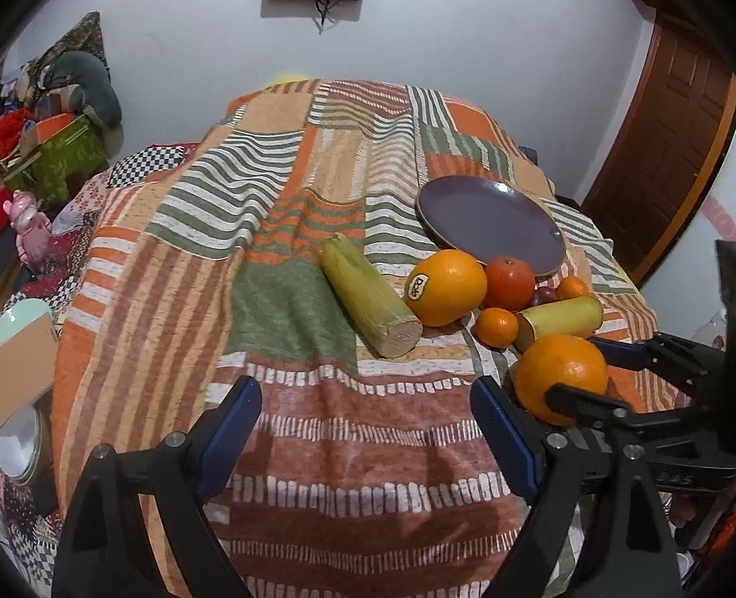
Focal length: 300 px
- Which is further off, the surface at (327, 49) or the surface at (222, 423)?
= surface at (327, 49)
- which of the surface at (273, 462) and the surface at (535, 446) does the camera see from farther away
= surface at (273, 462)
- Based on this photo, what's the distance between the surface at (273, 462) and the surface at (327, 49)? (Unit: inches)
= 54.9
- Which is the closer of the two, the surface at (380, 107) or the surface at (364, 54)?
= surface at (380, 107)
